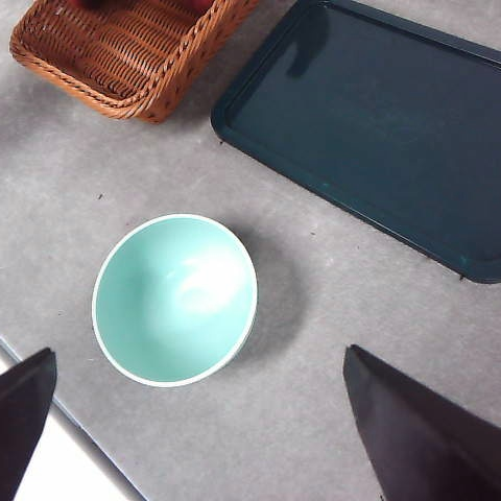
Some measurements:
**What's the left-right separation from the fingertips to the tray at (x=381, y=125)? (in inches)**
Probably 5.5 in to the right.

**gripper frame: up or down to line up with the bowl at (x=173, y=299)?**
Go down.

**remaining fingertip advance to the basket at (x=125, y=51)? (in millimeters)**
409 mm or so.

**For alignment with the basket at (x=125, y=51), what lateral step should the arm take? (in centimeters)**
Around 7.5 cm to the left.

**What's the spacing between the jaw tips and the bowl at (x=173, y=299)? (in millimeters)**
Approximately 252 mm.

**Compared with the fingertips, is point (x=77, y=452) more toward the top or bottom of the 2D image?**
Point (x=77, y=452) is nearer the bottom of the 2D image than the fingertips.

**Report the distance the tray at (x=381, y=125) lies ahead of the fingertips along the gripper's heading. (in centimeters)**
27.1 cm along the approach axis.

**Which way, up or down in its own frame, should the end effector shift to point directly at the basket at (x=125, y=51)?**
It's up in the gripper's frame.

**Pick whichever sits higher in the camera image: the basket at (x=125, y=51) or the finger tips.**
The basket at (x=125, y=51) is higher in the camera image.

